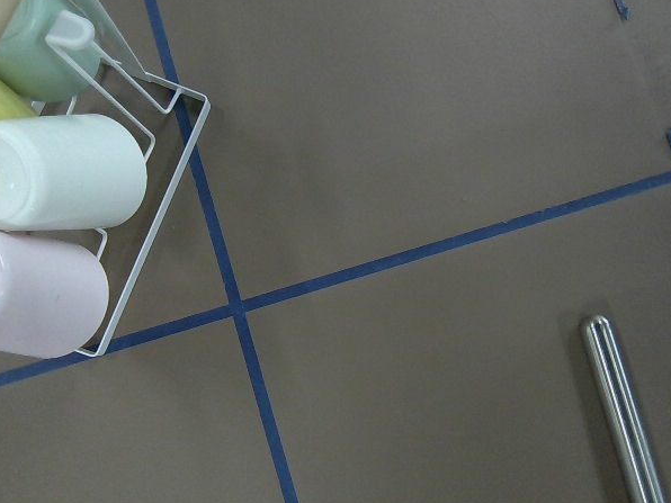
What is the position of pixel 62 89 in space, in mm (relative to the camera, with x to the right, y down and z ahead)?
(-181, -108, 349)

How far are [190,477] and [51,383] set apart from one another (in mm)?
133

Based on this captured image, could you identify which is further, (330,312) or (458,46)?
(458,46)

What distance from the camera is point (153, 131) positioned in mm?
442

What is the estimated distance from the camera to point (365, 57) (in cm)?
45.8

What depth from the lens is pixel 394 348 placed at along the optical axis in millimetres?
425

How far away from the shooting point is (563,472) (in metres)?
0.415

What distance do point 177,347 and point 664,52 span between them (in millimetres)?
496

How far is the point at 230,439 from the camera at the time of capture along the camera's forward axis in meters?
0.411

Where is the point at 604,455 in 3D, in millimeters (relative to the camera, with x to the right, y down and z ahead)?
(216, 164, 418)

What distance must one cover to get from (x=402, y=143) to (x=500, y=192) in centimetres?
9.3

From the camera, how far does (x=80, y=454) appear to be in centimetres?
40.5

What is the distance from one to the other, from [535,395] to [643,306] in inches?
4.70

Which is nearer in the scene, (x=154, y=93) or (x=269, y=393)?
(x=269, y=393)

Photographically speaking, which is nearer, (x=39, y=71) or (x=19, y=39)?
(x=19, y=39)

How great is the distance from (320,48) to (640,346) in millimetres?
369

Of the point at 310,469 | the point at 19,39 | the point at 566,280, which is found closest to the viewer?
the point at 19,39

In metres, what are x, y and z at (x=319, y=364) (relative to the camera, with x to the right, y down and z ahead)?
(-0.013, 0.091, 0.421)

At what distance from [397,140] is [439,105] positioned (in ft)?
0.159

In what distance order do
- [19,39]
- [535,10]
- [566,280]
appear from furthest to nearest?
[535,10]
[566,280]
[19,39]

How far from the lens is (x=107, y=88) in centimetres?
44.6

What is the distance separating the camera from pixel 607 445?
1.375ft

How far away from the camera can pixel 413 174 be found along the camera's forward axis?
44.5 centimetres
